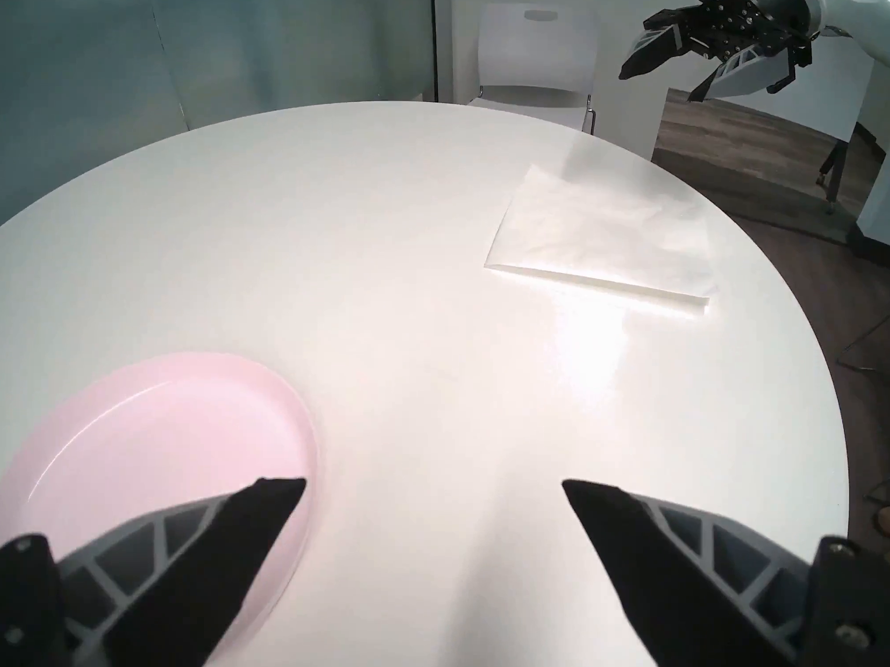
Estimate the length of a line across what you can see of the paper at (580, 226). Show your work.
True size ≈ 17.2 cm
Endpoints: (505, 215), (708, 247)
Apparent size = √((708 - 505)² + (247 - 215)²) = 206 px
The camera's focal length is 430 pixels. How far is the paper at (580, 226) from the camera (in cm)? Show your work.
Distance = focal length × true size / apparent size = 430 × 17.2 / 206 = 35.9 cm
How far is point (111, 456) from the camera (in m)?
0.220
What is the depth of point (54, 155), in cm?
58.7
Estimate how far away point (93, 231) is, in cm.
40.9
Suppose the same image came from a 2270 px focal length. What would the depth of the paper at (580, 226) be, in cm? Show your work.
Distance = focal length × true size / apparent size = 2270 × 17.2 / 206 = 189.5 cm
